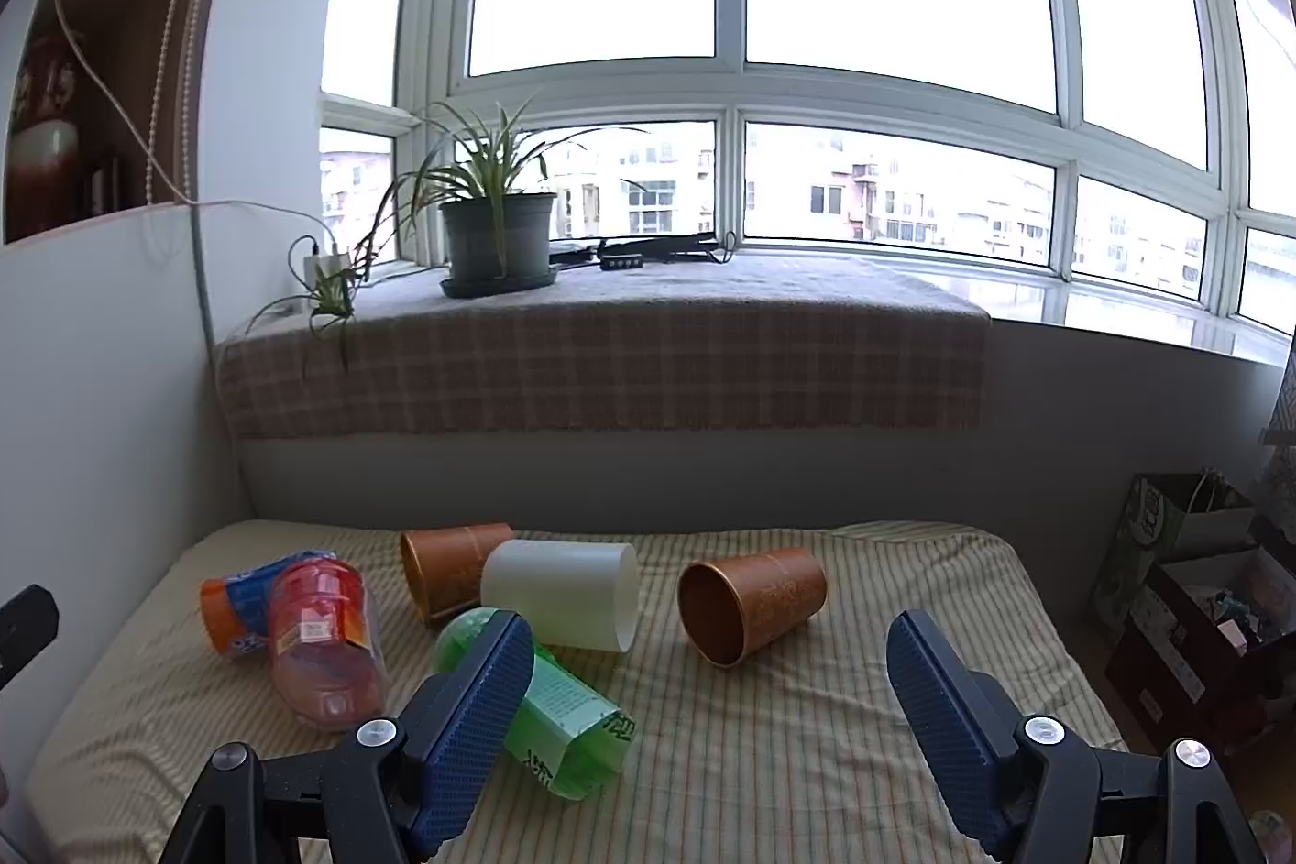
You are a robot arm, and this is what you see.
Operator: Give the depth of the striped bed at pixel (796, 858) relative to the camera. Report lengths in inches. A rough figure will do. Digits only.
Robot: 9
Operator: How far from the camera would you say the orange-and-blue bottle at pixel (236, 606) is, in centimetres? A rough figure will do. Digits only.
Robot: 30
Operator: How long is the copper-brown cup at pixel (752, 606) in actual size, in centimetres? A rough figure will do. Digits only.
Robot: 10
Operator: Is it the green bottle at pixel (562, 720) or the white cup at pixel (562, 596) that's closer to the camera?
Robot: green bottle
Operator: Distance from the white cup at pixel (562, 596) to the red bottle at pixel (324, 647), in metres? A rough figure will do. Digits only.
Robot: 0.15
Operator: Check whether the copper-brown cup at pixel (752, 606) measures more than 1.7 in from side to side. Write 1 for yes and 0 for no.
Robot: 1
